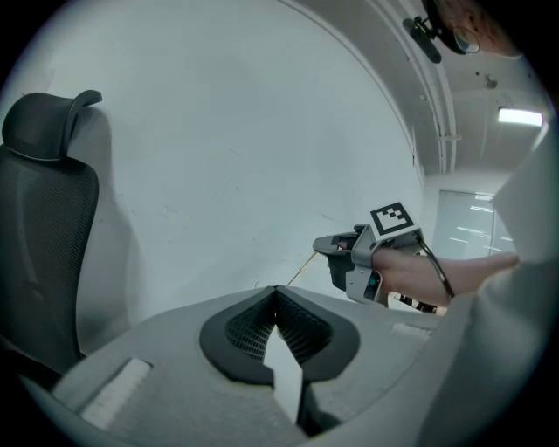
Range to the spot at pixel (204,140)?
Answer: ~24 centimeters.
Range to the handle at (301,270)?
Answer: ~41 centimeters.
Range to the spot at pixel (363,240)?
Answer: ~17 centimeters.
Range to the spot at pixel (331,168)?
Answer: ~41 centimeters.
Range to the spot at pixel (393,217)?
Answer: ~16 centimeters.
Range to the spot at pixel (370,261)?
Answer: ~16 centimeters.
